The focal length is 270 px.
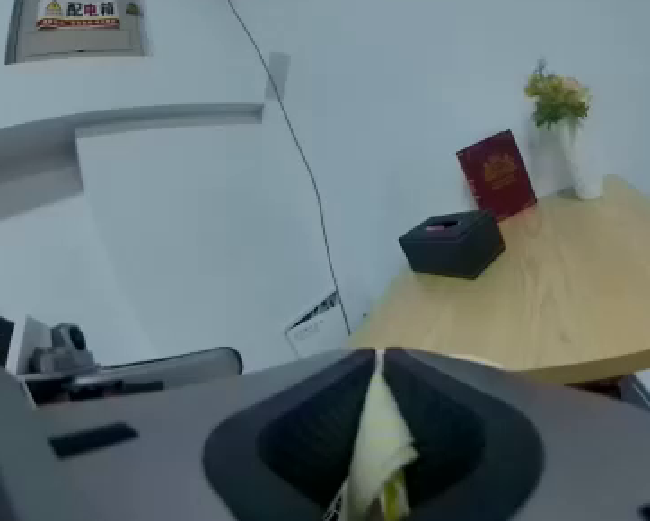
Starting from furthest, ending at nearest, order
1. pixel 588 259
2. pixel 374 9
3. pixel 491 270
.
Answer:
pixel 374 9, pixel 491 270, pixel 588 259

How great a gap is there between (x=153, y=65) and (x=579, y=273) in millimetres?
1212

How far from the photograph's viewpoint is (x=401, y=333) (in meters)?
0.45

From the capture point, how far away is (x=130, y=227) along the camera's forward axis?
0.68 meters

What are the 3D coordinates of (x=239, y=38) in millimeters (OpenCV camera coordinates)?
(-412, -923, 933)

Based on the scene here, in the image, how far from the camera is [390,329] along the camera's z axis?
1.563ft

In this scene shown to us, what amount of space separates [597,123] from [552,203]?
0.860 feet

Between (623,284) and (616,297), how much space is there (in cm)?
2.7

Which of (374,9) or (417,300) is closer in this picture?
(417,300)

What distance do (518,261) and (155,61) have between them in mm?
1162

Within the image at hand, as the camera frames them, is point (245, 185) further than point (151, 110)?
Yes

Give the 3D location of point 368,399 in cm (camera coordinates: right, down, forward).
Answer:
(1.6, 5.8, 10.8)

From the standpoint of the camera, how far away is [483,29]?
0.49 metres

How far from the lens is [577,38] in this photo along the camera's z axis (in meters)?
0.35

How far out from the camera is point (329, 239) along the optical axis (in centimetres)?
114.2

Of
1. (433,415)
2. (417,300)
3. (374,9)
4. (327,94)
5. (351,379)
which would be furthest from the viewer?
(327,94)

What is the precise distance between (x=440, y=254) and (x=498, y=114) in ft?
1.53

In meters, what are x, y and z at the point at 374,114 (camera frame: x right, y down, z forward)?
(0.156, -0.495, 0.819)

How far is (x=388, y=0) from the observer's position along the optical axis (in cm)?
61.2

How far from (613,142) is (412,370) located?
33.05 inches

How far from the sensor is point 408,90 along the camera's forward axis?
713mm

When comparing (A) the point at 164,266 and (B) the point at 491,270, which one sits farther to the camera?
(A) the point at 164,266

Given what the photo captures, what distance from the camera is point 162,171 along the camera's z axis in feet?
2.46
